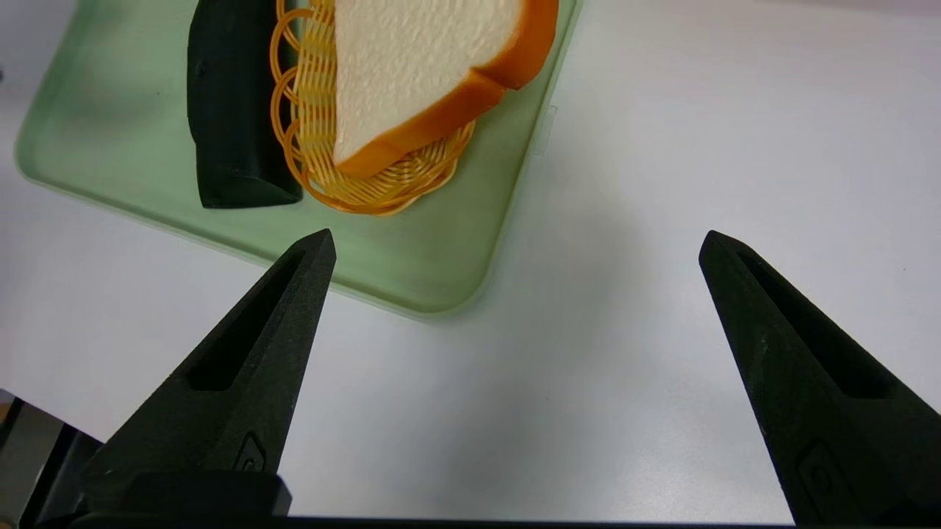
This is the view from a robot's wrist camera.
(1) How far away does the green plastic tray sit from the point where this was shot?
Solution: ~354 millimetres
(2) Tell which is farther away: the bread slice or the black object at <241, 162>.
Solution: the black object
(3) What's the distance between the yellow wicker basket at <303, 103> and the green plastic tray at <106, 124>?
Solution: ~204 millimetres
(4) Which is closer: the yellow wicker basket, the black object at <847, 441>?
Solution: the black object
